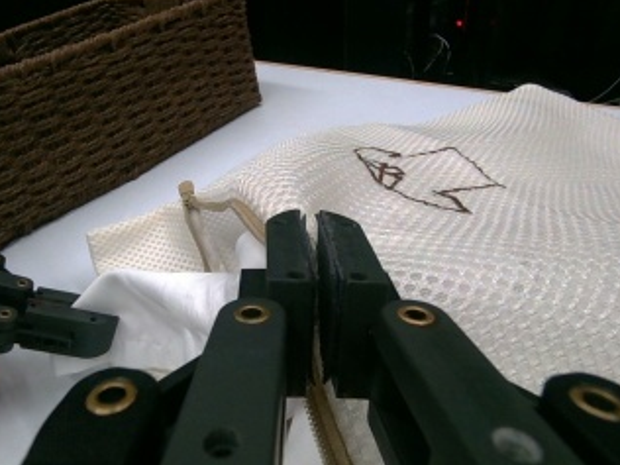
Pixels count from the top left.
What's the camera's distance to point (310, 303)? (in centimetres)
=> Approx. 8.3 cm.
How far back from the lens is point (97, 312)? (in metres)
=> Approx. 0.194 m.
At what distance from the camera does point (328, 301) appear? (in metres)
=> Approx. 0.088 m.
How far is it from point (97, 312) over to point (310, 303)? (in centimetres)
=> Approx. 15.2 cm.
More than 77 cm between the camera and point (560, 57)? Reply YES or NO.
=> YES.
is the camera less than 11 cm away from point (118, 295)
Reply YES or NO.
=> NO.
